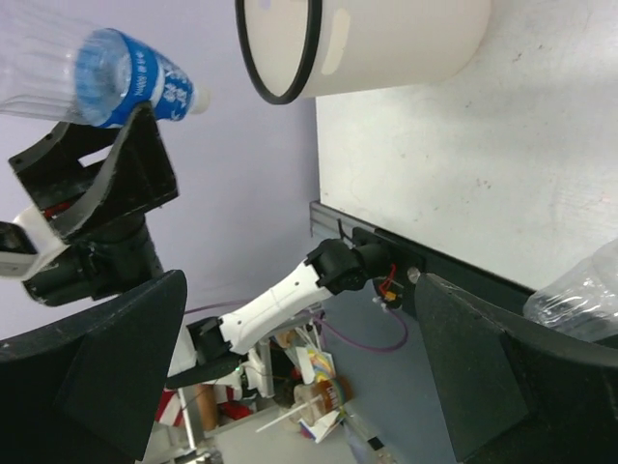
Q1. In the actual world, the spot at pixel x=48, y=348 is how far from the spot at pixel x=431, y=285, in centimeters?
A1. 10.9

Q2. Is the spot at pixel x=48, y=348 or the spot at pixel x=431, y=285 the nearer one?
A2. spot at pixel x=48, y=348

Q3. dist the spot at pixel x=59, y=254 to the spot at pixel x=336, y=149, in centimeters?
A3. 56.1

